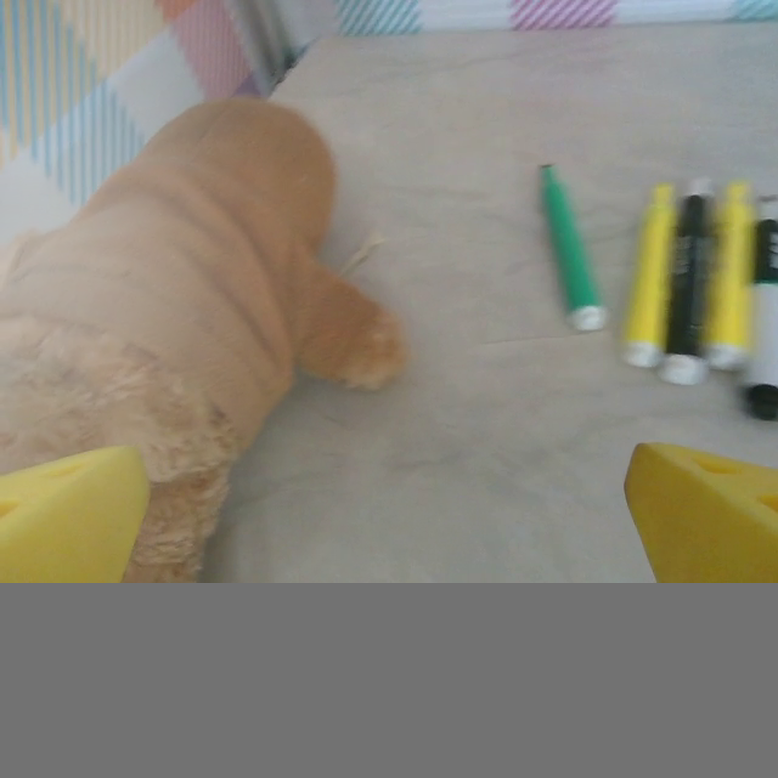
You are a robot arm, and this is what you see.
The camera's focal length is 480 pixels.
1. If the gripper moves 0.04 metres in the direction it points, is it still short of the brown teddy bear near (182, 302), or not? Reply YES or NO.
YES
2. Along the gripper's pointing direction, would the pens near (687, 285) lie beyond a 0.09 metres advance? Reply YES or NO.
YES
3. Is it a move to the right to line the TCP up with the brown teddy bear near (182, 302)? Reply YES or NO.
NO
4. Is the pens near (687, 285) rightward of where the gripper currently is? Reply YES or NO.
YES
